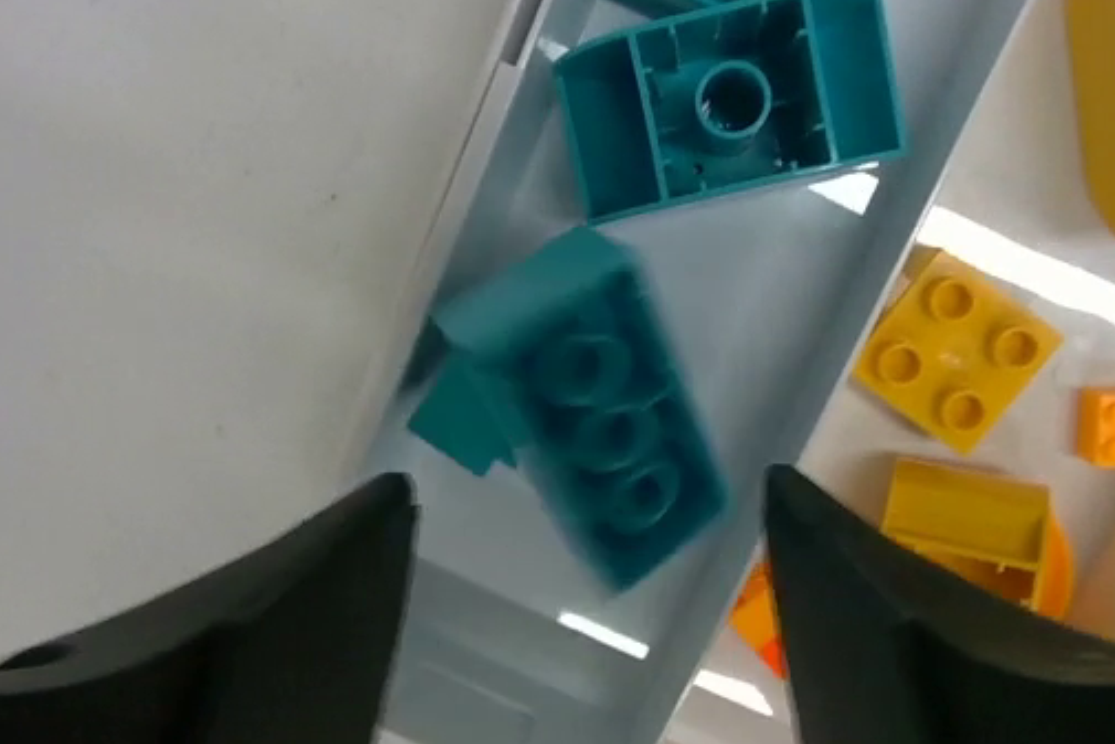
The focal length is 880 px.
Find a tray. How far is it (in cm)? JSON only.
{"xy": [542, 678], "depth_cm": 21.5}
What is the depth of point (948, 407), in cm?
17.7
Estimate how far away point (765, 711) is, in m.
0.215
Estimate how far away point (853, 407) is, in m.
0.199
